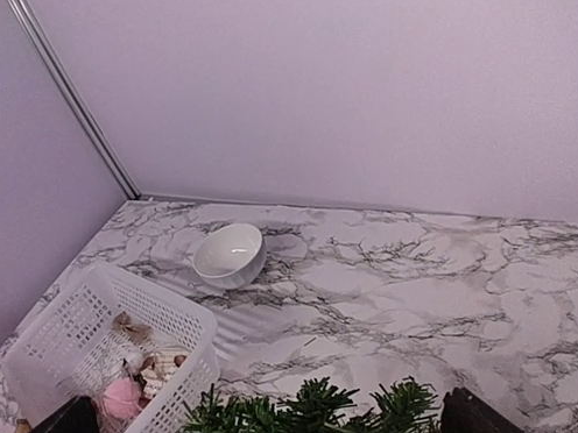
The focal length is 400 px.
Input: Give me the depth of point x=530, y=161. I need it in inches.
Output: 18.6 in
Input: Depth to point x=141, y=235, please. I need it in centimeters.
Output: 86.7 cm
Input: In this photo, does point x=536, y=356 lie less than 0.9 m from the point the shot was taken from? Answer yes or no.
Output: yes
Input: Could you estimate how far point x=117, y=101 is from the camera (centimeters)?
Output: 83.3 cm
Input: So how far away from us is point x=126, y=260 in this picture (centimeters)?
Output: 81.2 cm
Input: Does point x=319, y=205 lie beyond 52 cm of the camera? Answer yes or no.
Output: yes
